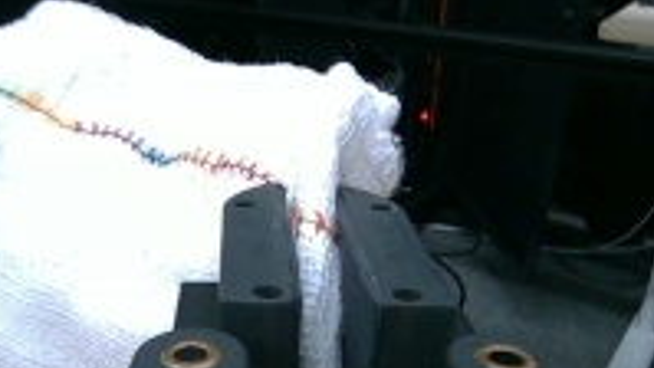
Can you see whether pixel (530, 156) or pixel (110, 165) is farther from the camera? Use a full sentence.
Ranking pixel (530, 156) and pixel (110, 165) by depth, the farther comes out as pixel (530, 156).
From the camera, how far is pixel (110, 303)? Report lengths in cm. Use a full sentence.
From the viewpoint of this photo, pixel (110, 303) is 12.6 cm away.
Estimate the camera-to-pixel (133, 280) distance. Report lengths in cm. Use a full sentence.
The camera sees pixel (133, 280) at a depth of 12.7 cm.
